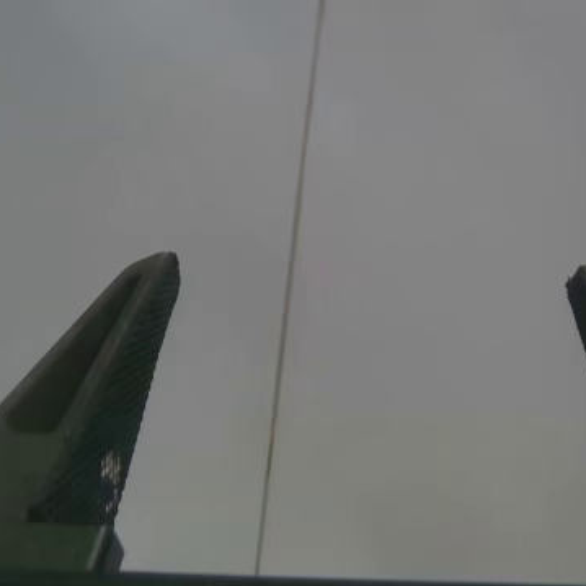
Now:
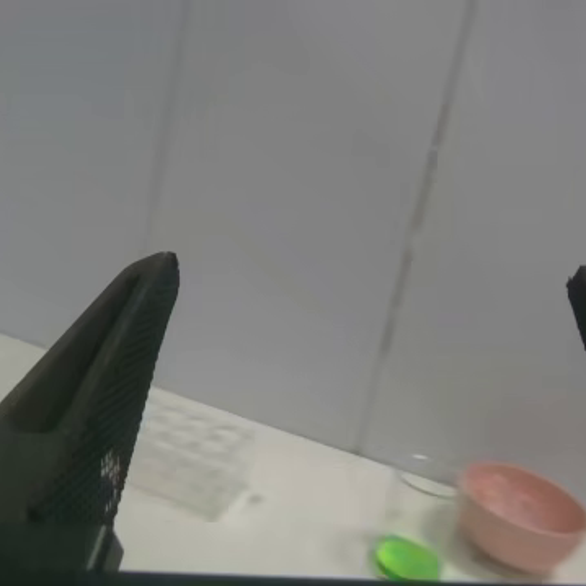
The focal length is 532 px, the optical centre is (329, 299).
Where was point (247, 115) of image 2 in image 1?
[56, 200]
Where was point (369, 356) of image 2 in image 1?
[250, 489]
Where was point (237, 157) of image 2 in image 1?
[50, 255]
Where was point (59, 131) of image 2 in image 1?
out of view
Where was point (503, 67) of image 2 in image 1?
[370, 124]
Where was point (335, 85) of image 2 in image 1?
[164, 157]
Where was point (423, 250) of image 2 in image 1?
[300, 355]
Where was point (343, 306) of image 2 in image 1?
[210, 430]
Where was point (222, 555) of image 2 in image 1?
out of view
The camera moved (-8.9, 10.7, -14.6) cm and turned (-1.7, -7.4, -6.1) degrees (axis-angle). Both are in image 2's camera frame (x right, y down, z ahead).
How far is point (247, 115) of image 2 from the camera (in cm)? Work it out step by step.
Same point in image 1: (56, 200)
Lens distortion: small
Without the rotation = (56, 200) rotated by (1.7, 7.4, 6.1) degrees = (148, 166)
Parallax in x = 148 - 247 = -99 px
Pixels from centre = 148 - 329 = -181 px
Depth = (focal length * move right - pixels from centre * move ahead) / parallax = (532 * (-8.9) - (-181) * (-14.6)) / (-99) = (-4734.8 - 2642.6) / (-99) = -7377.4 / (-99) = 74.5 cm
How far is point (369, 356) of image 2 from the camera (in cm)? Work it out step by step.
Same point in image 1: (250, 489)
Lens distortion: small
Without the rotation = (250, 489) rotated by (1.7, 7.4, 6.1) degrees = (301, 463)
Parallax in y = 463 - 356 = 107 px
Pixels from centre = 463 - 299 = 164 px
Depth = (focal length * move down - pixels from centre * move ahead) / parallax = (532 * 10.7 - 164 * (-14.6)) / 107 = (5692.4 - (-2394.4)) / 107 = 8086.8 / 107 = 75.6 cm
